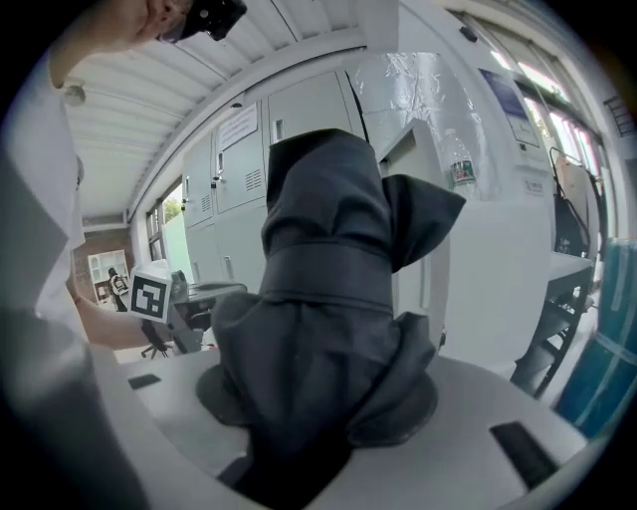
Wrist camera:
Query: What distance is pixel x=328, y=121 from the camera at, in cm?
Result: It's about 35.0 cm away.
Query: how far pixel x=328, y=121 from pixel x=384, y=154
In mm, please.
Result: Roughly 280 mm.
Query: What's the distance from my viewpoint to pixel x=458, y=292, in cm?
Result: It's roughly 16.0 cm from the lens.
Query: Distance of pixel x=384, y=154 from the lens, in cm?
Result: Somewhere near 21.1 cm.
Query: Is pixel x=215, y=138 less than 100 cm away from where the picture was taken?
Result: yes
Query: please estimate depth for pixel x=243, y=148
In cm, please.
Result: It's 44.6 cm away.
